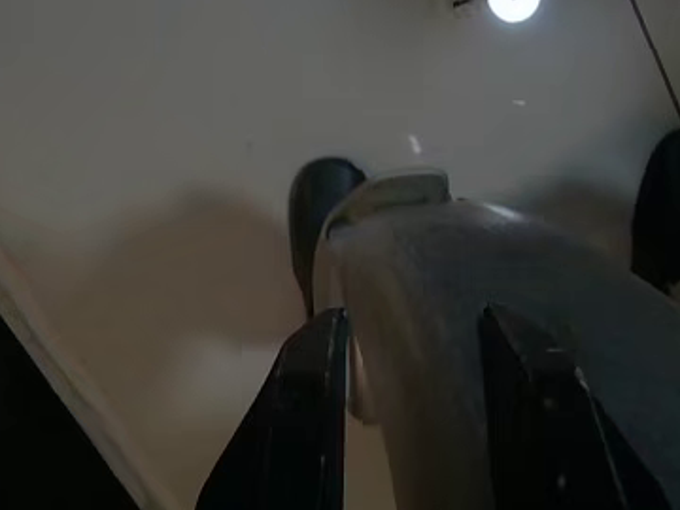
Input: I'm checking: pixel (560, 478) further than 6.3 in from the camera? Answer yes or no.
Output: No
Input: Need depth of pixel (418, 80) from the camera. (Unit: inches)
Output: 24
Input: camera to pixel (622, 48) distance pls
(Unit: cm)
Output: 61
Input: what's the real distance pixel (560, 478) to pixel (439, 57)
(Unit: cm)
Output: 56
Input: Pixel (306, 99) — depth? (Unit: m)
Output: 0.60
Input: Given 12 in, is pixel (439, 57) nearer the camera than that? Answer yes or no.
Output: No
